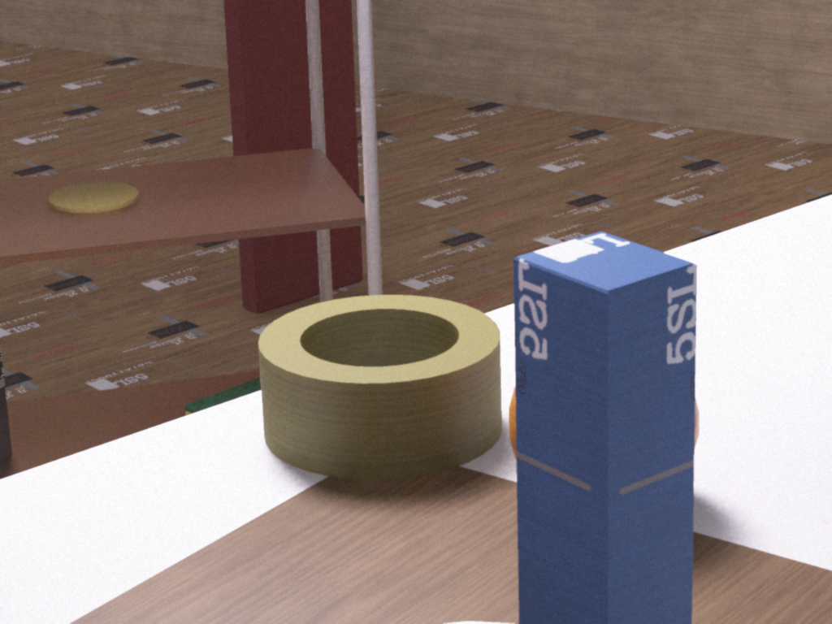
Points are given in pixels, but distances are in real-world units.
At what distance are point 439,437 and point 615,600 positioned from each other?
0.283m

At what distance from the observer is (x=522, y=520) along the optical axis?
761 mm

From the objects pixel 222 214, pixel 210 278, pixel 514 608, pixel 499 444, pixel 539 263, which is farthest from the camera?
pixel 210 278

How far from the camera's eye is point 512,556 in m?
0.936

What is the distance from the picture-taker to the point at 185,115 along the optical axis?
13.796ft

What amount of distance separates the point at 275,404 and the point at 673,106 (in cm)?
308.2

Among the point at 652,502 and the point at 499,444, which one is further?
the point at 499,444

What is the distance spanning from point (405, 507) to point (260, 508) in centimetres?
6.5

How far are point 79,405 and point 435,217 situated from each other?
140.0cm

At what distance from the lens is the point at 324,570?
3.046 feet

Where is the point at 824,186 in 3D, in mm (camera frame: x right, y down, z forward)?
(680, -209, 3669)

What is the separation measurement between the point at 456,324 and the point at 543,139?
9.663ft

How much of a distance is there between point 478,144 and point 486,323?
9.585ft

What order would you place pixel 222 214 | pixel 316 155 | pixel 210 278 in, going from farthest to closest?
1. pixel 210 278
2. pixel 316 155
3. pixel 222 214

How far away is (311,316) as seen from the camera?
3.532 ft

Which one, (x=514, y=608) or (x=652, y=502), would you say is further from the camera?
(x=514, y=608)

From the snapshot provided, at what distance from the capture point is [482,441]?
1031 mm

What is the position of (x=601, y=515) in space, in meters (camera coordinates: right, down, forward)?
(0.061, 0.067, 0.726)

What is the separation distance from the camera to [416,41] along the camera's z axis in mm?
4274

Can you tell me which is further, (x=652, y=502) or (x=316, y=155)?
(x=316, y=155)

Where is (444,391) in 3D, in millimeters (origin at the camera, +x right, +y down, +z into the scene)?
(13, 36, 1005)

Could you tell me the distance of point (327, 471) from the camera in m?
1.016

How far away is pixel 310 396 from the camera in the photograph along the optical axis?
3.302ft
